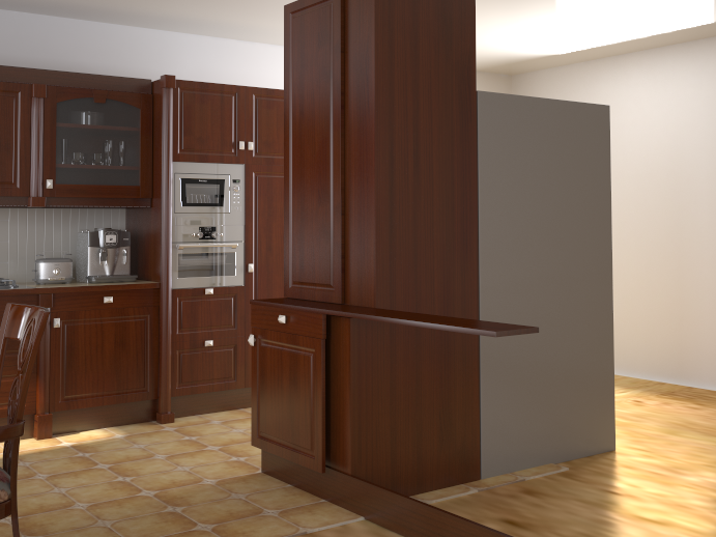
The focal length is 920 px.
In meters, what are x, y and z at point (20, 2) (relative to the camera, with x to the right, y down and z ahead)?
(-1.96, -1.54, 5.32)

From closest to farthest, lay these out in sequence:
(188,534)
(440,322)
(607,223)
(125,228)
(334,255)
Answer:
1. (440,322)
2. (188,534)
3. (334,255)
4. (607,223)
5. (125,228)

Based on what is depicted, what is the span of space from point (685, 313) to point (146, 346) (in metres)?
3.70

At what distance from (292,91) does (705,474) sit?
260 cm

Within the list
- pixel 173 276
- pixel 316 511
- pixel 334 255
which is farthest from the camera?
pixel 173 276

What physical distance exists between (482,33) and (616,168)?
5.39 ft

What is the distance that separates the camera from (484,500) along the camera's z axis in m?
3.91

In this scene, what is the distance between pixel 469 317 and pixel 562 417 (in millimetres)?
778

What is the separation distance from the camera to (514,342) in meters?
4.27

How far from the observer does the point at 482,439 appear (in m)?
4.18

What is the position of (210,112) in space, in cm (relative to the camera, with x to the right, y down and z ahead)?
(-91, -96, 565)

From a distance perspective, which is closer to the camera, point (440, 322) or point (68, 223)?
point (440, 322)

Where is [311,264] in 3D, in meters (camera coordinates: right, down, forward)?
(-0.21, -0.02, 4.19)

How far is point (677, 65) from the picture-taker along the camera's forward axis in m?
6.41

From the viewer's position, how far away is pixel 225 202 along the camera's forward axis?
5.74 m

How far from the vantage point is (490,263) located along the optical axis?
4175mm

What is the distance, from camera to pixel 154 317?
5.51m

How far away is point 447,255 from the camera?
4.02m

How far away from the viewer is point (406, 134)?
12.7 feet

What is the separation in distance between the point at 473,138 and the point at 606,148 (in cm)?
91

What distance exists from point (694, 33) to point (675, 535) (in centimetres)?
386

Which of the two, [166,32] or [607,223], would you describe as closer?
[607,223]

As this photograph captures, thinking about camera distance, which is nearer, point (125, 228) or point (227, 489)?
point (227, 489)
